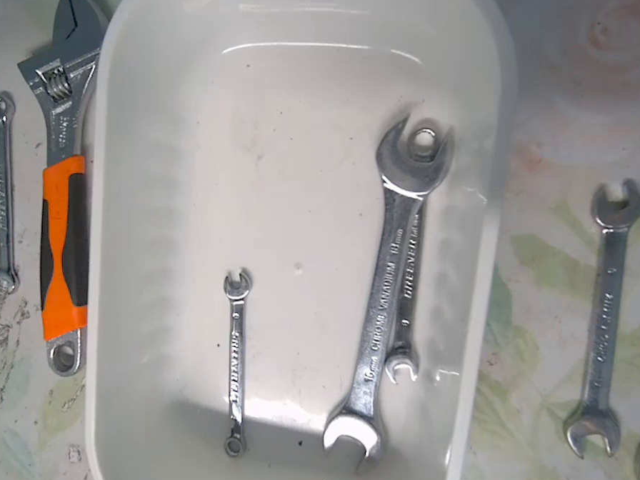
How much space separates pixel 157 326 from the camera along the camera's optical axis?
0.258 m

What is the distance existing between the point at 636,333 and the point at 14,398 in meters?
0.356

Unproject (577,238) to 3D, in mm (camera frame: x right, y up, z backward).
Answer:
(121, 0, -247)

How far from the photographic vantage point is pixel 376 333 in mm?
257

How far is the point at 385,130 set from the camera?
0.826 feet

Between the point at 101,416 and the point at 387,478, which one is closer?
the point at 101,416

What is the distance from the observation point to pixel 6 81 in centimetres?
27.5

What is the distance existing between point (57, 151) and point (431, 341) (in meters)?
0.235

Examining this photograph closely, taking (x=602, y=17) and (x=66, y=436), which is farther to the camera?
(x=66, y=436)

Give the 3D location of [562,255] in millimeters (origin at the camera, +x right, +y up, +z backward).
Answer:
(115, -7, -248)

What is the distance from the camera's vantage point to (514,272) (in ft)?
0.824

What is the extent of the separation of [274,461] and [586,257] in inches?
7.43

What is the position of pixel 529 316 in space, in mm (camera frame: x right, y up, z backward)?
(102, -36, -252)

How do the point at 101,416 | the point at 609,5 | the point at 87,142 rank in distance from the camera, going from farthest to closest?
the point at 87,142 → the point at 609,5 → the point at 101,416

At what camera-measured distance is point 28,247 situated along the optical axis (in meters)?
0.282

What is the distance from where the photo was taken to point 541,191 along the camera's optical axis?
247mm

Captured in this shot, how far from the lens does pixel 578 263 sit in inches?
9.76

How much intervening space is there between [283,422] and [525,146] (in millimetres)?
182

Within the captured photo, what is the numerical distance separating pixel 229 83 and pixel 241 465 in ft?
0.646

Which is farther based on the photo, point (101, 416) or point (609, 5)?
point (609, 5)

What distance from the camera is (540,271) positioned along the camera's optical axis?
9.84 inches

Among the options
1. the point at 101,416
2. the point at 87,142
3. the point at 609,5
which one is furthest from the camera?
the point at 87,142

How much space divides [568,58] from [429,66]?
0.062 metres
